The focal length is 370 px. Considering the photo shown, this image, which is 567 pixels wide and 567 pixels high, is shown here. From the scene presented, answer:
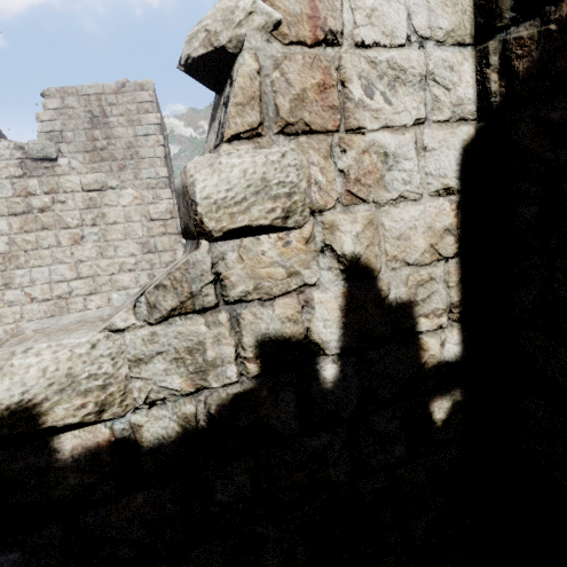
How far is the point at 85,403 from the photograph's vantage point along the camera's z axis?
182 cm

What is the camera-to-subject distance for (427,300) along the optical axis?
2.71m

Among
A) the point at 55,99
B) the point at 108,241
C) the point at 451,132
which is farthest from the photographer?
the point at 55,99

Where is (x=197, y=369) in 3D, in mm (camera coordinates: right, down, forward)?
(-504, 503, 2087)

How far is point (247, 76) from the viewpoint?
207cm

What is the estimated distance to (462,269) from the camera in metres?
2.81

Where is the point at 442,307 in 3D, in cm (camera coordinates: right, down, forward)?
(114, 18, 277)

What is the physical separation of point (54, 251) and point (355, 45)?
32.5 ft

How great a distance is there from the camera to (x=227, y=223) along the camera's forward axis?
205 cm

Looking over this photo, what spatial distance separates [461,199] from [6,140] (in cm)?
1098

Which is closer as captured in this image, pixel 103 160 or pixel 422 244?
pixel 422 244

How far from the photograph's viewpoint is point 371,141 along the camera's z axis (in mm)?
2417

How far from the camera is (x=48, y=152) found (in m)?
9.30

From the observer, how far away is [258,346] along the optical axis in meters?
2.23

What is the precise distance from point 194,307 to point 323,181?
3.62ft

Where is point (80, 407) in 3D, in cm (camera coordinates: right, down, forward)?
(-106, 65, 181)

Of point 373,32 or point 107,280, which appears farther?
point 107,280

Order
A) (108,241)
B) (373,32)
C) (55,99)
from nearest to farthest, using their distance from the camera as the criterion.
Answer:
(373,32), (108,241), (55,99)

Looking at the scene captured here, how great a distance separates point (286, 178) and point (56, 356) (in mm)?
1579

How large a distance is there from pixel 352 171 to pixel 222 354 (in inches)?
55.0

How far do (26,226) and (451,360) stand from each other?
10.6 m

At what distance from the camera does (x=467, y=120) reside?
270 centimetres

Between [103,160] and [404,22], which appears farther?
[103,160]
